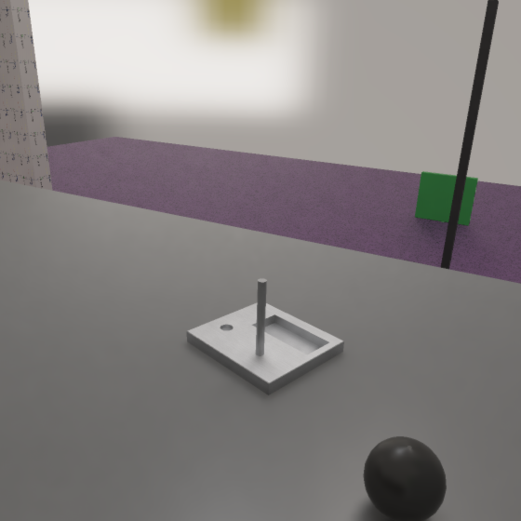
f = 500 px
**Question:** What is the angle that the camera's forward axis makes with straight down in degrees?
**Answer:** 68

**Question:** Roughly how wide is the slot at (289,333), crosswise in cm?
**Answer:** 2.9

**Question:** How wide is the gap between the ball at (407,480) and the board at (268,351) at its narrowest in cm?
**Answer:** 10.0

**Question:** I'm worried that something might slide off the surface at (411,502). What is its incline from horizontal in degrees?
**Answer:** 77

